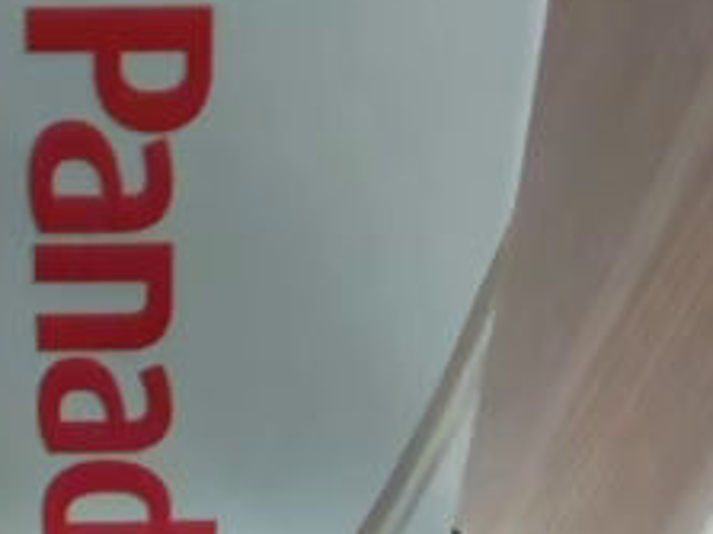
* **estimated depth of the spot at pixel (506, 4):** 0.07m
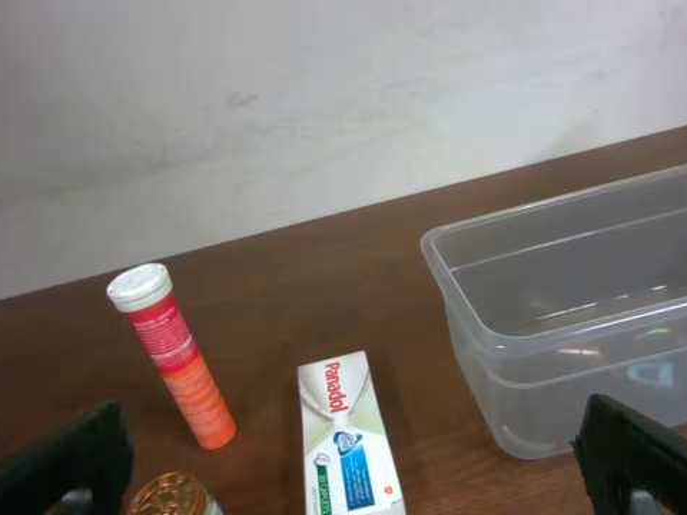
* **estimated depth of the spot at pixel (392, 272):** 0.47m
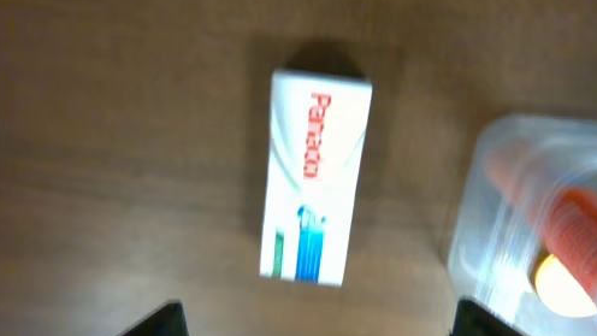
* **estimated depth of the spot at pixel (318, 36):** 0.22m
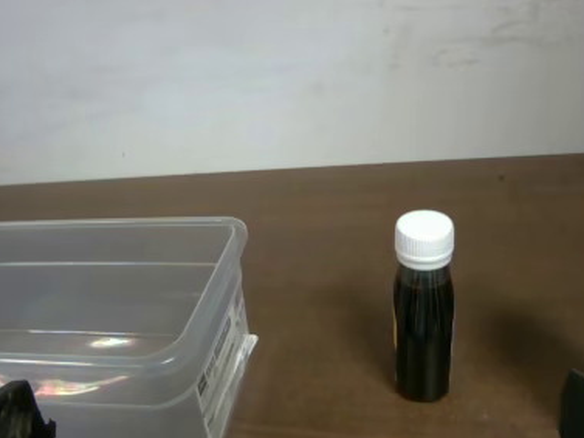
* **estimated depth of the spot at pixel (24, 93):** 0.64m
